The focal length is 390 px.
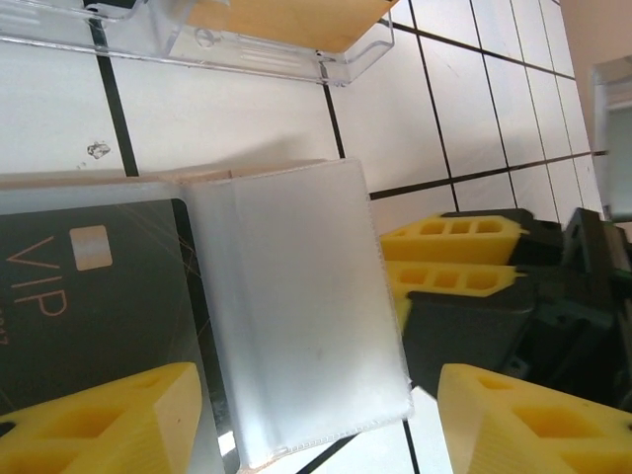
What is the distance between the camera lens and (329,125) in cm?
18.6

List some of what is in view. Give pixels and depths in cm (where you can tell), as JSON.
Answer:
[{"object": "dark card marked VIP", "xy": [89, 296], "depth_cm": 10.0}, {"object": "frosted clear sleeve", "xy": [296, 306]}]

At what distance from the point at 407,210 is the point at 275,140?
9.2 cm

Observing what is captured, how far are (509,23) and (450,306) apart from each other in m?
0.367

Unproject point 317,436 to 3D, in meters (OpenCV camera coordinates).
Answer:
(0.001, 0.067, 0.132)

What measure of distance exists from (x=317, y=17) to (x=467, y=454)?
0.157m

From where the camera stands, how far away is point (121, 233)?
10.8cm

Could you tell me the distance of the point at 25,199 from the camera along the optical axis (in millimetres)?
97

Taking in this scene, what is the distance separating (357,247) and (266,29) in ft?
0.316

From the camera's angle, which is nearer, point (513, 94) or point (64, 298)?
point (64, 298)

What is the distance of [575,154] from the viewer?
465mm

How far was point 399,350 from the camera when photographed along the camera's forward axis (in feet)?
0.463

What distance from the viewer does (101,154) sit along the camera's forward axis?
0.386 ft

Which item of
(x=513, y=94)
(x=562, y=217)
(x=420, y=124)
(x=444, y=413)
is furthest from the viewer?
(x=562, y=217)

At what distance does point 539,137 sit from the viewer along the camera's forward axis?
0.386m

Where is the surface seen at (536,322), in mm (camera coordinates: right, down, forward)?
(68, 26, 119)

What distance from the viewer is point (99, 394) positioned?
74 mm

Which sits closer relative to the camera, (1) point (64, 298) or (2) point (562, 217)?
(1) point (64, 298)
